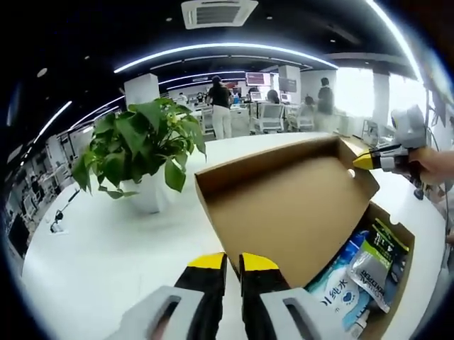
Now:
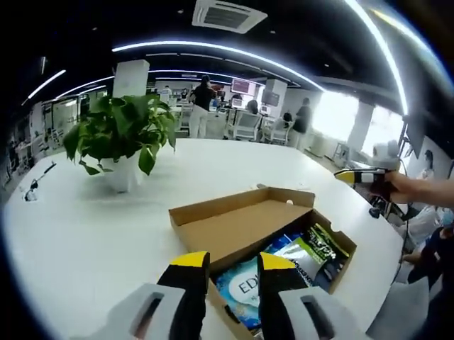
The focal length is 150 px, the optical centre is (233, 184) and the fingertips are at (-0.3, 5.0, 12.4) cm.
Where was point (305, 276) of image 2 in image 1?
[375, 286]
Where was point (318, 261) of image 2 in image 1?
[385, 265]
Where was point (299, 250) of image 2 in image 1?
[367, 256]
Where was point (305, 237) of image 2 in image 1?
[370, 239]
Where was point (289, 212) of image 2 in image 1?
[350, 211]
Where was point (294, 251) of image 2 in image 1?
[362, 259]
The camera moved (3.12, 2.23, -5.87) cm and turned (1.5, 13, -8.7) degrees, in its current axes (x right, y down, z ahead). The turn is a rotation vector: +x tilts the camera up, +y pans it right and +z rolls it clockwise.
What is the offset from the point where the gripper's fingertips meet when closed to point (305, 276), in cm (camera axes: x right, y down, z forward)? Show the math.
Match in image 1: (375, 286)
Lens distortion: too large to triangulate
Depth by eye ≈ 18.8 cm
Right of the camera ≈ 11.7 cm
Down from the camera ≈ 15.0 cm
From the fingertips = (right, down, depth) − fingertips = (11.7, 15.0, 18.8) − (-0.3, 5.0, 12.4) = (12.0, 10.0, 6.4) cm
Between the fingers? no
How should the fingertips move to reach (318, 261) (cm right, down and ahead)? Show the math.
Match in image 1: (385, 265)
Lens distortion: too large to triangulate
Depth by eye ≈ 21.0 cm
Right of the camera ≈ 15.1 cm
Down from the camera ≈ 13.9 cm
From the fingertips = (right, down, depth) − fingertips = (15.1, 13.9, 21.0) − (-0.3, 5.0, 12.4) = (15.4, 8.9, 8.6) cm
Between the fingers? no
